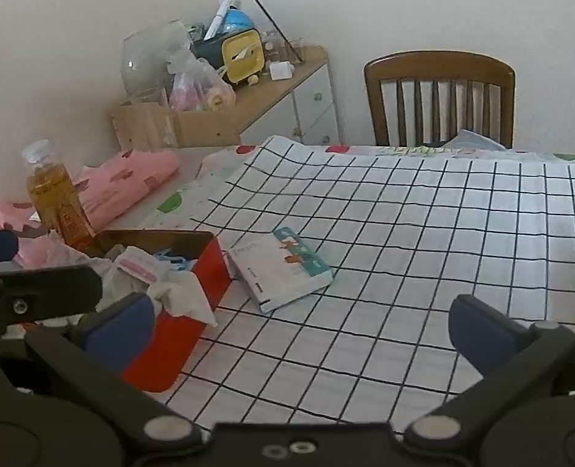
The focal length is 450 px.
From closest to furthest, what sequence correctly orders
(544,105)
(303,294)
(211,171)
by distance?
1. (303,294)
2. (211,171)
3. (544,105)

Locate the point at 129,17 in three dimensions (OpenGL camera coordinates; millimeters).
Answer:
(-411, 543, -1020)

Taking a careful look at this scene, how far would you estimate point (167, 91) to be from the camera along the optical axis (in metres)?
0.939

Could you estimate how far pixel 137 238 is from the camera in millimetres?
555

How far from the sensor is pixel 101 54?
96.5 cm

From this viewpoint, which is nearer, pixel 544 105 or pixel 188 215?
pixel 188 215

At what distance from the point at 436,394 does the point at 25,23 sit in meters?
0.965

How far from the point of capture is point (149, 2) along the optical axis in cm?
107.6

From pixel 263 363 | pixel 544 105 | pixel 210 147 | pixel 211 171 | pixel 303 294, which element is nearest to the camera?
pixel 263 363

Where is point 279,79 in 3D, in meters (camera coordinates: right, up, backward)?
(-0.023, 0.412, -1.176)

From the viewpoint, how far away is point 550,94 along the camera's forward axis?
1118 mm

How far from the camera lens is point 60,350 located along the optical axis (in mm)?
77

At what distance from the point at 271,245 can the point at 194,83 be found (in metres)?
0.580

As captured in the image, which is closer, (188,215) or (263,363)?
(263,363)

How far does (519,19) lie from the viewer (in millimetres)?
1040

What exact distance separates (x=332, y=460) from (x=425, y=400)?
1.056 feet

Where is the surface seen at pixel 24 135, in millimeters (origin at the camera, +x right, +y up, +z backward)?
(-543, 189, -808)

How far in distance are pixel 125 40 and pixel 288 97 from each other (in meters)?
0.427

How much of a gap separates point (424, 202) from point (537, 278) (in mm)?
201

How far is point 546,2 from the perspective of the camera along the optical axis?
97.8cm

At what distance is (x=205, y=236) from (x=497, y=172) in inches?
16.41

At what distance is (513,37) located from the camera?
3.533ft
